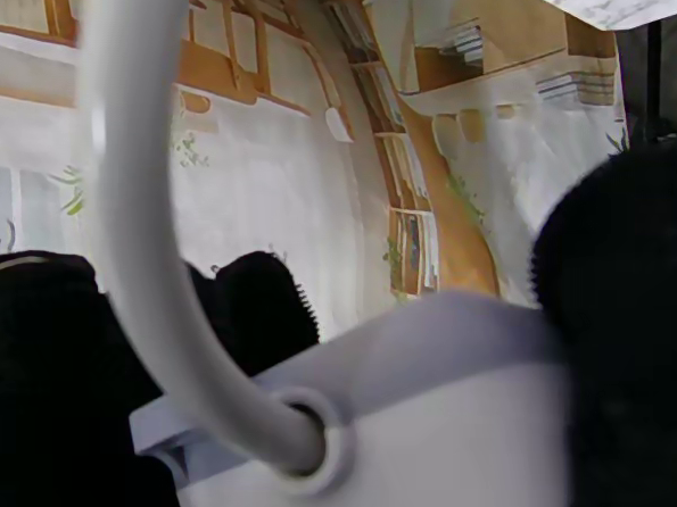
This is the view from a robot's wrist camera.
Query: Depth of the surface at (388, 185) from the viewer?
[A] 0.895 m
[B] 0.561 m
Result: [A] 0.895 m
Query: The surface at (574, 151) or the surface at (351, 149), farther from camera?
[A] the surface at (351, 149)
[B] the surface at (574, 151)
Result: [B] the surface at (574, 151)
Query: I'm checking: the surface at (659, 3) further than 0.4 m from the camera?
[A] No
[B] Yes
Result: [B] Yes
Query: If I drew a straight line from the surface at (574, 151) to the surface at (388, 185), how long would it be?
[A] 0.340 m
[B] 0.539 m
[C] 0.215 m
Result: [B] 0.539 m
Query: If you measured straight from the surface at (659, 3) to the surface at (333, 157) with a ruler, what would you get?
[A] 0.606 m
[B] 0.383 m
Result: [B] 0.383 m
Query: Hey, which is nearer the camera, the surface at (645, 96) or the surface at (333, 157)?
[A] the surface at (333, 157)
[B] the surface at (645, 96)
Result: [A] the surface at (333, 157)
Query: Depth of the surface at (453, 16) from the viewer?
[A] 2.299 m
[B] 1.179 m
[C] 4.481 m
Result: [B] 1.179 m
